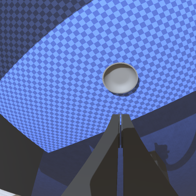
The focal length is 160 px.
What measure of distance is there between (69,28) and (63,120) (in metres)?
0.290

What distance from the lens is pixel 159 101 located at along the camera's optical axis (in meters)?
0.428

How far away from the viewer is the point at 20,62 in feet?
1.259

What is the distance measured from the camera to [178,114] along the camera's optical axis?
1.275 metres

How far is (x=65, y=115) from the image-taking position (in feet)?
1.592

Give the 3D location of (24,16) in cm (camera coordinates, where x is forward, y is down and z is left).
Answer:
(30.8, -19.1, 17.8)

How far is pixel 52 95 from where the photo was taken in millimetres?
442

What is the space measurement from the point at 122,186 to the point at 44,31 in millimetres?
2600

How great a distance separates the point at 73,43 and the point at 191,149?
6.284 feet

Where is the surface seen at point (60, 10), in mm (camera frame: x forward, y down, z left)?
(300, -191, 87)

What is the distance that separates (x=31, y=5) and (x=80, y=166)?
6.522ft

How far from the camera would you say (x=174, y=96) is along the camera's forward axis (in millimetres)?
411

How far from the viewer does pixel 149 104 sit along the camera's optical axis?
1.433 ft

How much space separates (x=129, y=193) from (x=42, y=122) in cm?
51.3

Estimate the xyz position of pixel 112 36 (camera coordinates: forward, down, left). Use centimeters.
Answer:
(33.0, -13.7, -3.0)

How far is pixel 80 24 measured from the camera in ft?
1.044

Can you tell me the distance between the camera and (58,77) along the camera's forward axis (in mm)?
404
